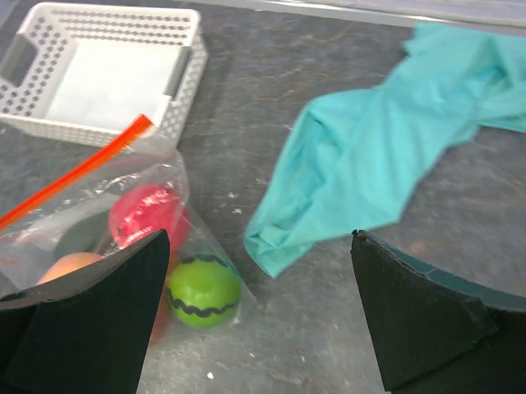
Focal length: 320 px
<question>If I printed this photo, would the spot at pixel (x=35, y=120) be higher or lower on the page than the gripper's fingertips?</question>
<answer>higher</answer>
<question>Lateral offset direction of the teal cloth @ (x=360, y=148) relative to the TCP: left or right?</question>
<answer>right</answer>
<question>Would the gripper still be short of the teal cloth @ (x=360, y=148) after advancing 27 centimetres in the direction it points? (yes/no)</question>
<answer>no</answer>
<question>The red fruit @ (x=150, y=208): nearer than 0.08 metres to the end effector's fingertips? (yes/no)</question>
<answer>no</answer>
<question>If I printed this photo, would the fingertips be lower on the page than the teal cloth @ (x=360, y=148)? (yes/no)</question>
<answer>yes</answer>
